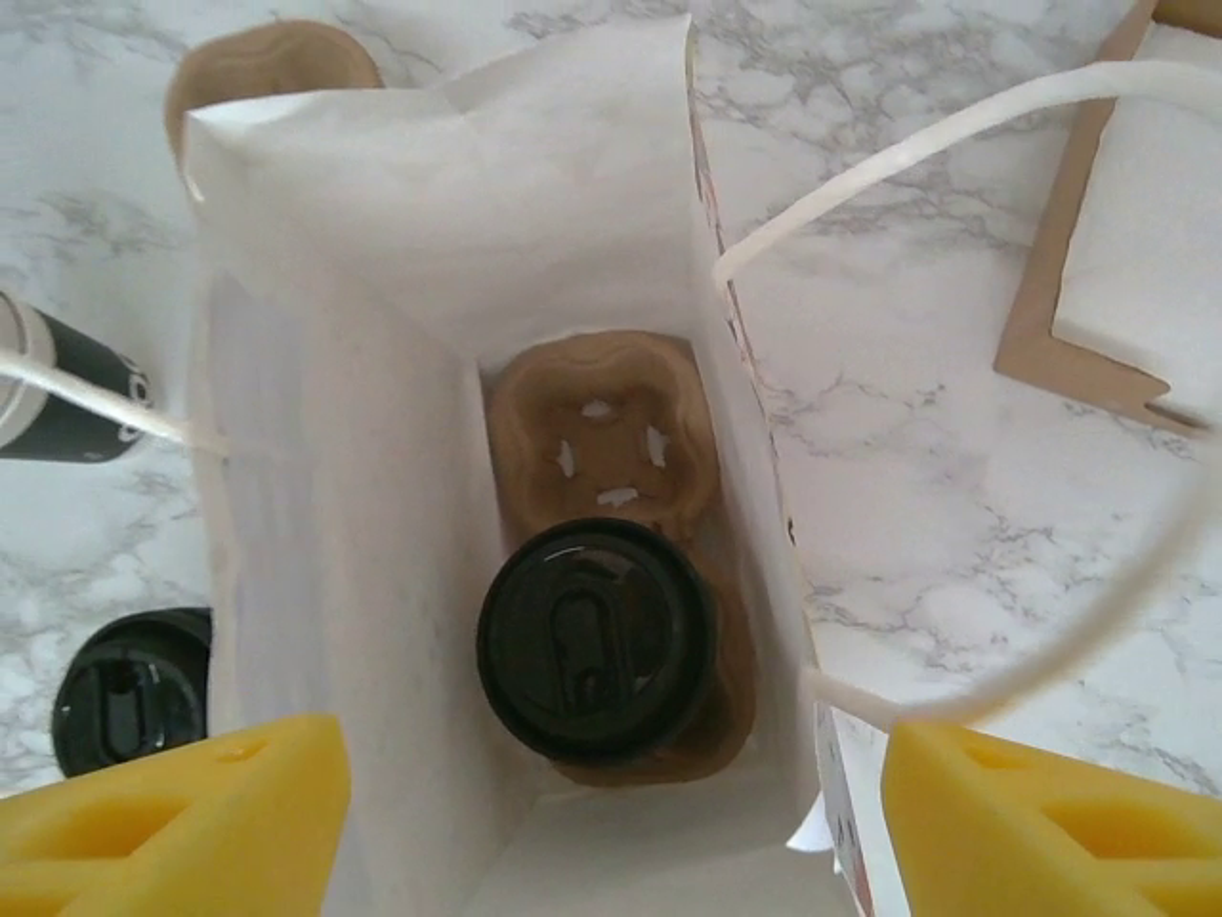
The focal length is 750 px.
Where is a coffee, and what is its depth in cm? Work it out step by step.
Position in the image: (596, 640)
Opposite edges: (596, 518), (596, 768)
Apparent size = 768 - 518 = 250 px
Actual size ≈ 8.8 cm
Distance = focal length * actual size / apparent size = 750 * 8.8 / 250 = 26.4 cm
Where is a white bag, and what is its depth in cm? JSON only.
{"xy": [382, 249], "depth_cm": 22.9}
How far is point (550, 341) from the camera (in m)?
0.374
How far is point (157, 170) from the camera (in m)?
0.462
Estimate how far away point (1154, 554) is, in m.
0.384
